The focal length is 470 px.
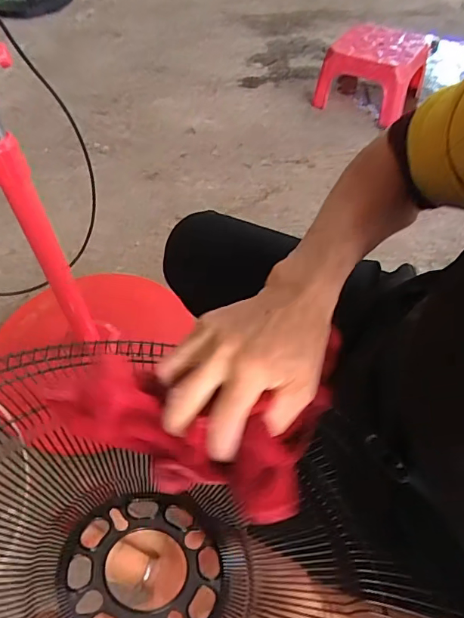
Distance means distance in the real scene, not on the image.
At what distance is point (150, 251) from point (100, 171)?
1.279 feet

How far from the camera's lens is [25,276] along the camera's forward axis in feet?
3.775

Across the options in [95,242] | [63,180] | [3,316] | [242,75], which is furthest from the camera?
[242,75]

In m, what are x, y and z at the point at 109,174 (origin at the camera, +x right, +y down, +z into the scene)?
(-0.360, -0.398, 1.387)

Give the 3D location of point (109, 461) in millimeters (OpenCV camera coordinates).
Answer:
(-84, 105, 323)

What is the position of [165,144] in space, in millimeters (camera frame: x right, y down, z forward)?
(-210, -515, 1475)

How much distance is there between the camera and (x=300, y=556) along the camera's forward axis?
0.310m

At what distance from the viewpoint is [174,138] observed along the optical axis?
59.14 inches

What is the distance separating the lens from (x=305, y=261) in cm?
34.2

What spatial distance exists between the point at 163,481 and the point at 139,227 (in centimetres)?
100.5

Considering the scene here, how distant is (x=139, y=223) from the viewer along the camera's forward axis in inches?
48.92

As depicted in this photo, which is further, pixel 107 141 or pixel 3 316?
pixel 107 141

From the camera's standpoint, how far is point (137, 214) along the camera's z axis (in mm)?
1258

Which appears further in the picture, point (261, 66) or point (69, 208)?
point (261, 66)

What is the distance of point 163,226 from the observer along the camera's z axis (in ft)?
4.023

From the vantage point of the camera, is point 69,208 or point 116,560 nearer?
point 116,560

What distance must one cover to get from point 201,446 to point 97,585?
9.9 cm

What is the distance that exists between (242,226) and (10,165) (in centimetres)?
31.7

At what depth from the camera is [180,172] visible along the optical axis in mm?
1400

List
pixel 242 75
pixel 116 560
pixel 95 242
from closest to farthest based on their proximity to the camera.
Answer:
pixel 116 560 < pixel 95 242 < pixel 242 75

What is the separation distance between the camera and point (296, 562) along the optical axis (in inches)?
12.09

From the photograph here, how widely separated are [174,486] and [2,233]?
1126 mm

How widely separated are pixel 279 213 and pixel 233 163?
0.276m
